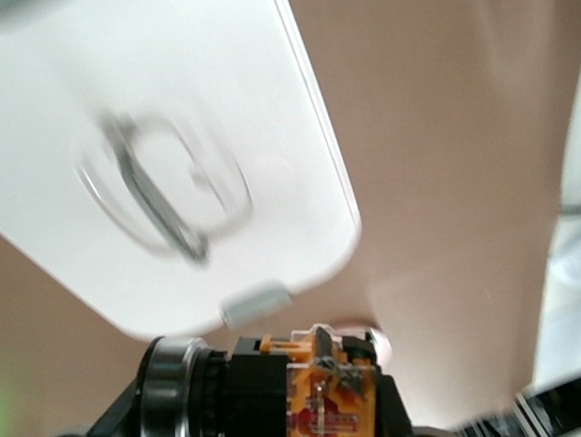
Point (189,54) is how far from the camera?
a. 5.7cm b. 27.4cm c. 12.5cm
b.
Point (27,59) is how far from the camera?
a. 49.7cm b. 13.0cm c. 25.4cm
c.
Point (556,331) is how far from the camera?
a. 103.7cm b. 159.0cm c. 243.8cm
a.
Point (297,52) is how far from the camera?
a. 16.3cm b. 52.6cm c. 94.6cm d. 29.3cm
d.
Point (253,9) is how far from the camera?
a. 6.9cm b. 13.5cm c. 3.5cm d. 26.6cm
d.
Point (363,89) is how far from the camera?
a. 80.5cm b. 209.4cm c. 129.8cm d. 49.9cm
d.
